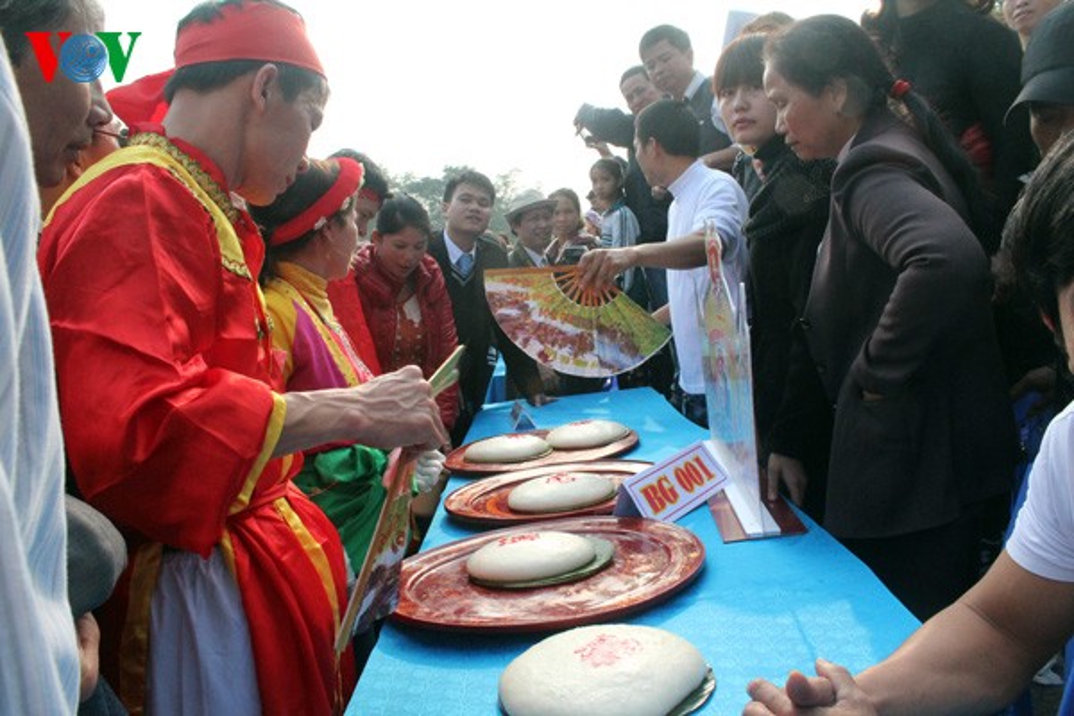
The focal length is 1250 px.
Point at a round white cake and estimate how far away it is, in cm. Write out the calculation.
Pixel: (530, 557)
Edge pixels: (466, 566), (593, 548)
Size in the image = sqrt((593 - 466)^2 + (566 - 548)^2) = 128 px
Actual size: about 20.3 cm
Depth = focal length * actual size / size in the image = 1250 * 20.3 / 128 = 198.2 cm
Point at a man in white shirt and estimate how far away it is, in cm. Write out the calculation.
Pixel: (684, 233)
Edge pixels: (673, 101), (691, 419)
Size in the image = sqrt((691 - 673)^2 + (419 - 101)^2) = 319 px
Actual size: about 87.8 cm
Depth = focal length * actual size / size in the image = 1250 * 87.8 / 319 = 344.0 cm
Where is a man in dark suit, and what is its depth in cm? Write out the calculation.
Pixel: (473, 301)
Edge pixels: (462, 172), (462, 437)
Size in the image = 437 - 172 = 265 px
Actual size: about 94.8 cm
Depth = focal length * actual size / size in the image = 1250 * 94.8 / 265 = 447.2 cm
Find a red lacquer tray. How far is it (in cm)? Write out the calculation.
Pixel: (559, 604)
Edge pixels: (398, 607), (702, 557)
Size in the image = sqrt((702 - 398)^2 + (607 - 557)^2) = 308 px
Actual size: about 47.6 cm
Depth = focal length * actual size / size in the image = 1250 * 47.6 / 308 = 193.2 cm
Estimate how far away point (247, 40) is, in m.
2.004
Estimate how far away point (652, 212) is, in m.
4.870
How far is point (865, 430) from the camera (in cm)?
220.2
